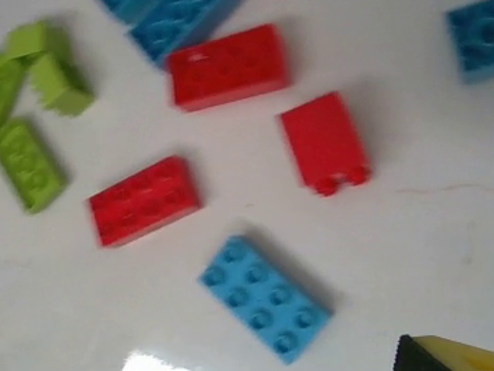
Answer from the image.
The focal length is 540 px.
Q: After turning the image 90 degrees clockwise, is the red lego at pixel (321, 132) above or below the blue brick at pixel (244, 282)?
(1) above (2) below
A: 2
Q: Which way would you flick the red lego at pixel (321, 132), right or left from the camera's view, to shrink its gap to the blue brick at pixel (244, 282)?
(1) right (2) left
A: 2
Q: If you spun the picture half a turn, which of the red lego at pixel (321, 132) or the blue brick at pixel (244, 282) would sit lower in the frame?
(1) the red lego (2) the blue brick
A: 1
